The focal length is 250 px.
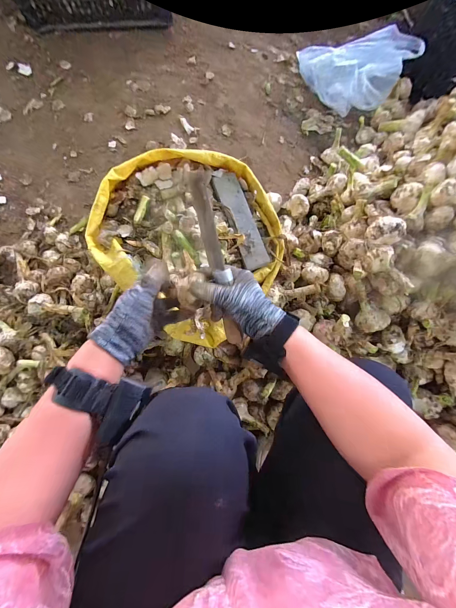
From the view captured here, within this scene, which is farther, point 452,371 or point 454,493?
point 452,371

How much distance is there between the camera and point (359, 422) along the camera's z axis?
10.45 inches

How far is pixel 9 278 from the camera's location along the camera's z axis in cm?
65.6

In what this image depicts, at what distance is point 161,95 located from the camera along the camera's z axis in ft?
2.435

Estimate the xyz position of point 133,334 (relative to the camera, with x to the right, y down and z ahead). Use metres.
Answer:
(-0.113, 0.037, 0.298)

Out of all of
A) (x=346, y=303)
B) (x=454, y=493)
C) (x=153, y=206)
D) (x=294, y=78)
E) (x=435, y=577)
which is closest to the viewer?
(x=435, y=577)

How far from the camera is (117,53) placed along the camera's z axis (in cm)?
84.1

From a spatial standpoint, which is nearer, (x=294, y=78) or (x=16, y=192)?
(x=16, y=192)

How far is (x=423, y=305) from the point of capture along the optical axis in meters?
0.490

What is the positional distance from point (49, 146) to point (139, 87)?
318 millimetres

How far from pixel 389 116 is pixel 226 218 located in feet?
2.134

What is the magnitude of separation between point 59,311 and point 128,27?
36.88 inches

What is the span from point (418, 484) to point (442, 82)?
1.034m

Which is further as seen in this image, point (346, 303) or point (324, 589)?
point (346, 303)

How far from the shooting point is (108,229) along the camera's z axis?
1.539ft

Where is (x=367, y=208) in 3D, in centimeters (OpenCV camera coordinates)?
(29.5, -20.3, 52.9)

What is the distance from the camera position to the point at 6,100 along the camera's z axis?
75.0 cm

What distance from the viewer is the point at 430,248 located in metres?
0.454

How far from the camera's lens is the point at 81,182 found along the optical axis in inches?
27.55

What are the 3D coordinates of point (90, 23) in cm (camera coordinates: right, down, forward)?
(-42.2, -86.0, 76.4)

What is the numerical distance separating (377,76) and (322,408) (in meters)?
0.886

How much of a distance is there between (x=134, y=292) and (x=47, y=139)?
76.2 cm

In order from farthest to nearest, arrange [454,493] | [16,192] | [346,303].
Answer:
[16,192]
[346,303]
[454,493]
